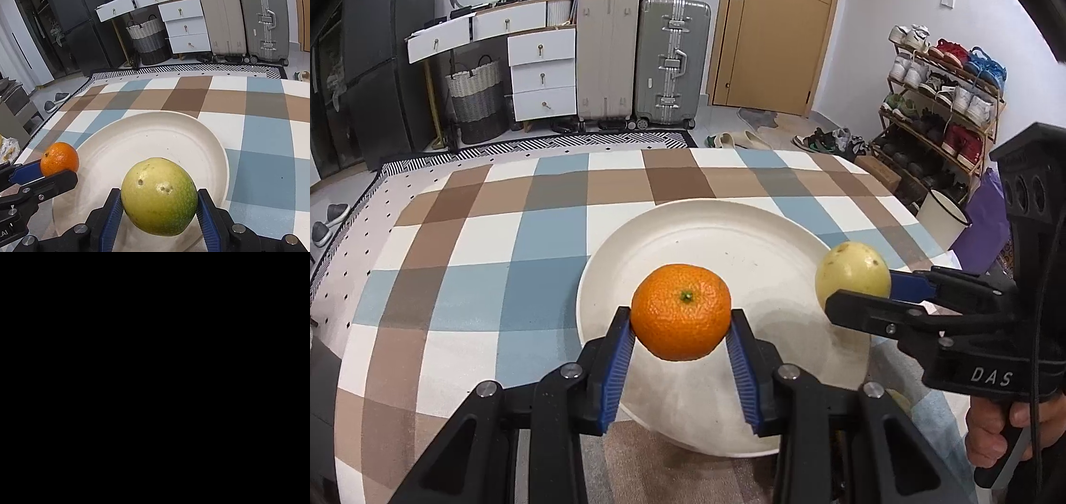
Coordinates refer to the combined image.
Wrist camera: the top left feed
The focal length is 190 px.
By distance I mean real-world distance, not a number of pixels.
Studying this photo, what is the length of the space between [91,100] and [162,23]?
153.1 cm

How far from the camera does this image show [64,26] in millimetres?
1831

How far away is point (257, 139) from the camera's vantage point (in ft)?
0.636

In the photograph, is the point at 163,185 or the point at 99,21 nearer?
the point at 163,185

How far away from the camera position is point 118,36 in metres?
1.796

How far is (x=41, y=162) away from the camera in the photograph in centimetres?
14.8

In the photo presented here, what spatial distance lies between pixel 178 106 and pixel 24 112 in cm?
176.8

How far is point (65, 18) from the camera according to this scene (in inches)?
68.22

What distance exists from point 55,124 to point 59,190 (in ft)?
0.997

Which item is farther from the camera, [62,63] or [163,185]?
[62,63]

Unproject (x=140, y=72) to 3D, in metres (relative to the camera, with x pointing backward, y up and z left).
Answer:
(-1.749, 0.527, 0.139)

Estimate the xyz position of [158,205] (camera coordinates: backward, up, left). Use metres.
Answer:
(-0.093, -0.043, -0.002)

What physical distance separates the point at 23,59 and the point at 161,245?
3804 mm

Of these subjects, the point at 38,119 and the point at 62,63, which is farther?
the point at 62,63

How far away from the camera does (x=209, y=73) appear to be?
1.340 metres

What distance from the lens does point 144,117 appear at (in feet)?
0.826

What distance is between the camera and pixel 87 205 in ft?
0.622
